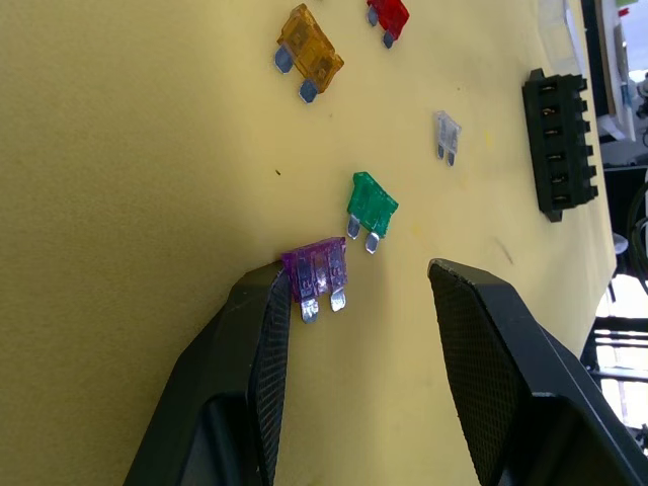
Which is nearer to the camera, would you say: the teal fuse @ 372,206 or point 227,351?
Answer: point 227,351
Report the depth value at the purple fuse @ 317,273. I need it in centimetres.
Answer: 9.6
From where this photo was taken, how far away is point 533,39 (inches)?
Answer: 12.8
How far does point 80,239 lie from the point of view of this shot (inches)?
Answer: 2.6
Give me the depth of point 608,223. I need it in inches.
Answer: 21.2
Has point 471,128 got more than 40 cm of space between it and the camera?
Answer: No.
